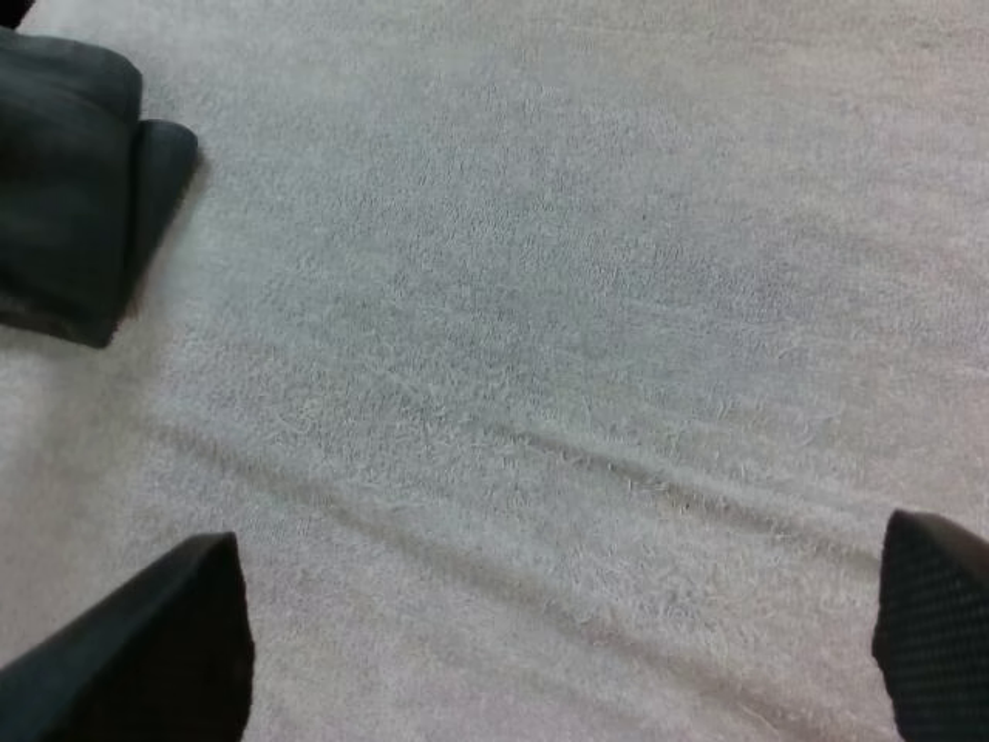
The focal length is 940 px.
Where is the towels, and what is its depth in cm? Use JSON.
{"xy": [70, 186], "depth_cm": 54.5}
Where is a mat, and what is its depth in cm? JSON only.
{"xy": [587, 450], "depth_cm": 43.4}
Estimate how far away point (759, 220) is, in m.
0.454
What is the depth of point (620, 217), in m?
0.478
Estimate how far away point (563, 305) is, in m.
0.468
